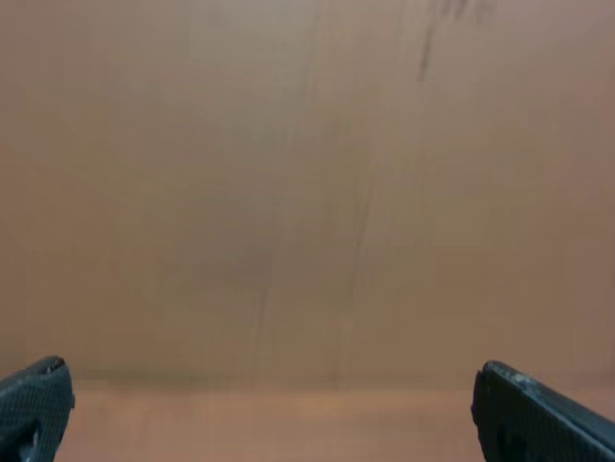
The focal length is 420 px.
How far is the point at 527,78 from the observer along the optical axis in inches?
27.35

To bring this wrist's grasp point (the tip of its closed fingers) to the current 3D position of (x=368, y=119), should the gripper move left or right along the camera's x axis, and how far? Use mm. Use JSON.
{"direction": "right", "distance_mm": 98}

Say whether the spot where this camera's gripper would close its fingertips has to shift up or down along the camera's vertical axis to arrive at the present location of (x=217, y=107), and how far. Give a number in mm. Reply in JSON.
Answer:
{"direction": "up", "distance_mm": 203}

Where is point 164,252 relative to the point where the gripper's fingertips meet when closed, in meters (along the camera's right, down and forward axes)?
(-0.198, -0.003, 0.491)

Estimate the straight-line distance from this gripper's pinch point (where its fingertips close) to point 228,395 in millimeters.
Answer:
590

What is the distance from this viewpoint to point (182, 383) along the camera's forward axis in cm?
63.6

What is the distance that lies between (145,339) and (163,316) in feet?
0.148

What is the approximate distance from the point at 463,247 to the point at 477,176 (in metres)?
0.120

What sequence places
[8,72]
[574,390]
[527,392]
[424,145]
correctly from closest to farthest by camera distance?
1. [527,392]
2. [8,72]
3. [424,145]
4. [574,390]

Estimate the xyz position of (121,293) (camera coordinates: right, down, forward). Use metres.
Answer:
(-0.270, 0.090, 0.581)

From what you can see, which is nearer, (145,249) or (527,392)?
(527,392)

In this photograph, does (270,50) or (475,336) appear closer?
(270,50)

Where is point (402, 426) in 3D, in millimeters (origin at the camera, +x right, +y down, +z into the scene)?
(139, 288, 623)

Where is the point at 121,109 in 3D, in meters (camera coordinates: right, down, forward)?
(-0.246, -0.160, 0.530)

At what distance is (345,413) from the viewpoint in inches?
24.94

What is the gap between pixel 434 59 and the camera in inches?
25.23

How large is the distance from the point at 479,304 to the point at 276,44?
56.0 cm

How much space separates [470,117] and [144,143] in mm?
500

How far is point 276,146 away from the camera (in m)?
0.598

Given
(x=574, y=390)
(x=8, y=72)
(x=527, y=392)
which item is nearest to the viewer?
(x=527, y=392)

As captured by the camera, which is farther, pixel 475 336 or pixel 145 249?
pixel 475 336

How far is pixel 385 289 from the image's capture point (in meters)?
0.704

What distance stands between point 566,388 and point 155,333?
2.554ft

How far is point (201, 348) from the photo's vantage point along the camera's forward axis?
0.633m

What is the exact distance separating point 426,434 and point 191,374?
0.360 metres

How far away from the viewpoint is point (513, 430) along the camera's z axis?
8.5 centimetres

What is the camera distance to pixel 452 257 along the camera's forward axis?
2.392 feet
